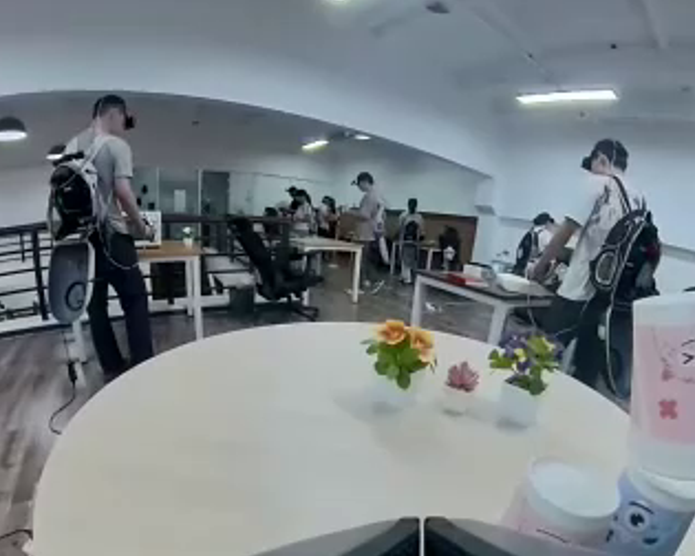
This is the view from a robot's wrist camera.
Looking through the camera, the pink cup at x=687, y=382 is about nine centimetres away.
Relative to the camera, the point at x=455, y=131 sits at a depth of four hundred eighty-three centimetres.
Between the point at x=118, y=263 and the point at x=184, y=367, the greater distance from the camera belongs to the point at x=118, y=263.
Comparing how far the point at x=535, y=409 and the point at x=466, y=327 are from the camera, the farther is the point at x=466, y=327.
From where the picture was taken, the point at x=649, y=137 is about three hundred twenty-five centimetres away.
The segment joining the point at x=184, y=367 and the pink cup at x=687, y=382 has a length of seventy-one centimetres.
